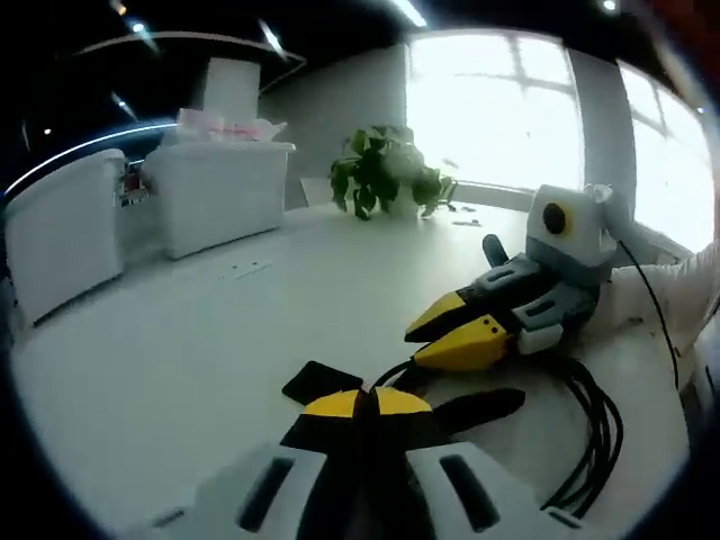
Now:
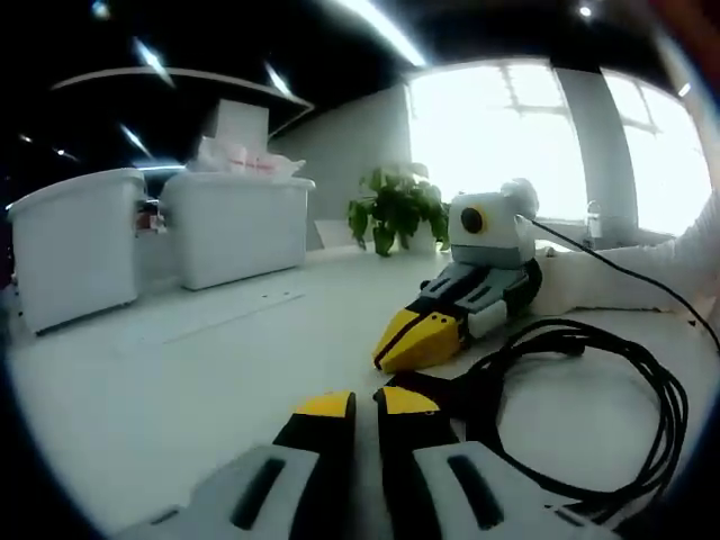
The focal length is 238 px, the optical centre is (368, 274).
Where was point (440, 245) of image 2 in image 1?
[422, 211]
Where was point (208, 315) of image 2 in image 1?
[187, 286]
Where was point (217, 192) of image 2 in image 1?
[197, 162]
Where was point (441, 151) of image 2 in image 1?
[436, 113]
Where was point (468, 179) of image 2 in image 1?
[462, 144]
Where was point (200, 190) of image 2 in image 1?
[180, 162]
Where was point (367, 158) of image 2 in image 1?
[358, 116]
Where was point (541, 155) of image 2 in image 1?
[540, 130]
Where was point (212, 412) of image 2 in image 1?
[185, 381]
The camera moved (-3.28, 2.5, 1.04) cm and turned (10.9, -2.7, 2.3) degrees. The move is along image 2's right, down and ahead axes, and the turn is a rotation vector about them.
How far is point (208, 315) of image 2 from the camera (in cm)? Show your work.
Same point in image 1: (187, 286)
Lens distortion: too large to triangulate
Depth ≈ 27.2 cm
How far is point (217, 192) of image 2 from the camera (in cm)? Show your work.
Same point in image 1: (197, 162)
Lens distortion: too large to triangulate
Depth ≈ 40.1 cm
